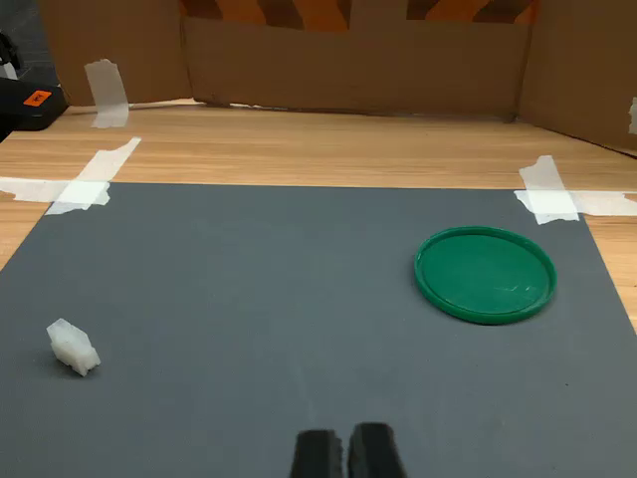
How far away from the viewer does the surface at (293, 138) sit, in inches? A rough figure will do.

22 inches

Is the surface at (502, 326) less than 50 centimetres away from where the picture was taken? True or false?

true

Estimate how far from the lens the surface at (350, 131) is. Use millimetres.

557 millimetres

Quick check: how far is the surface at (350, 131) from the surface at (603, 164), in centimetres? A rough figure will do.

21 centimetres

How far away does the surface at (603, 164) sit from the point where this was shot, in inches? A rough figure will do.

20 inches

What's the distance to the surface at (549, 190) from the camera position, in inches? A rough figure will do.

19 inches

